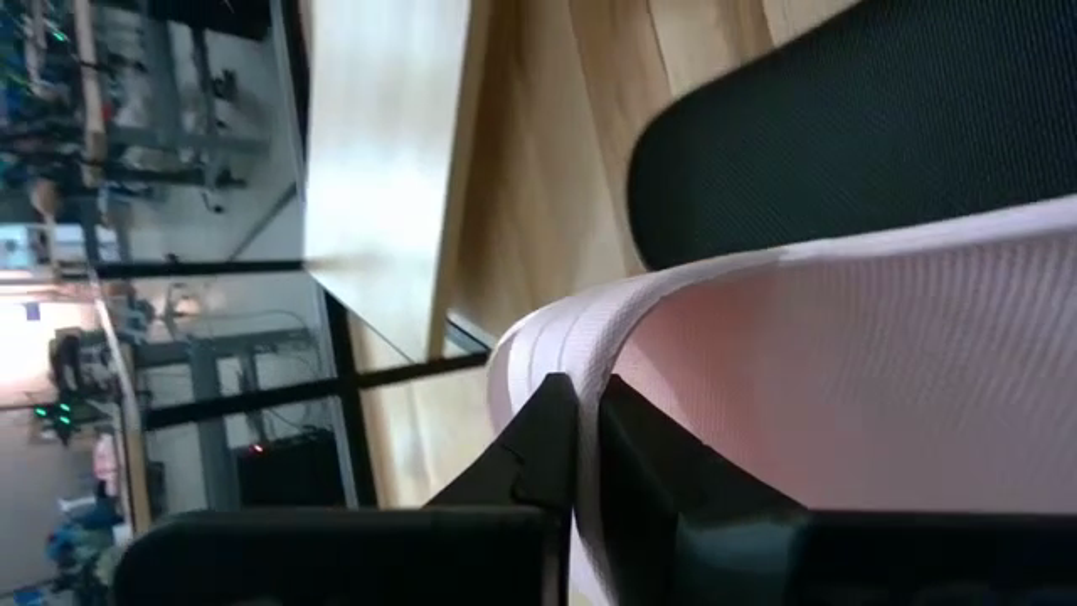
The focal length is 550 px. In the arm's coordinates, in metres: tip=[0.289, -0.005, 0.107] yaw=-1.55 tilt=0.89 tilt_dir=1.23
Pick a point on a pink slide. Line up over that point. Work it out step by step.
Pink slide: at (859, 359)
Where the gripper would land: (698, 378)
Gap right in the image: about 0.027 m
Gap up in the image: about 0.005 m
Image right, in the arm's axes = (cos(yaw), sin(yaw)) = (cos(-1.55), sin(-1.55)) = (0.021, -1.000)
Image up, in the arm's axes = (-sin(yaw), cos(yaw)) = (1.000, 0.021)
Move = gap right * image right + gap up * image up = 0.027 * (0.021, -1.000) + 0.005 * (1.000, 0.021) = (0.006, -0.027) m
New position = tip + move = (0.289, -0.005) + (0.006, -0.027) = (0.295, -0.032) m
Distance to move = sqrt(0.006^2 + (-0.027)^2) = 0.028 m
Lined up already (within 0.02 m)? 0.028 >= 0.02, so no
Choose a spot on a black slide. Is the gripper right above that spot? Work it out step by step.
Black slide: at (896, 125)
Where the gripper would land: (698, 378)
Gap right in the image: about 0.021 m
Gap up in the image: about 0.068 m
Image right, in the arm's axes = (cos(yaw), sin(yaw)) = (cos(-1.55), sin(-1.55)) = (0.021, -1.000)
Image up, in the arm's axes = (-sin(yaw), cos(yaw)) = (1.000, 0.021)
Move = gap right * image right + gap up * image up = 0.021 * (0.021, -1.000) + 0.068 * (1.000, 0.021) = (0.068, -0.020) m
New position = tip + move = (0.289, -0.005) + (0.068, -0.020) = (0.357, -0.025) m
Distance to move = sqrt(0.068^2 + (-0.020)^2) = 0.071 m
Lined up (within 0.02 m)? 0.071 >= 0.02, so no
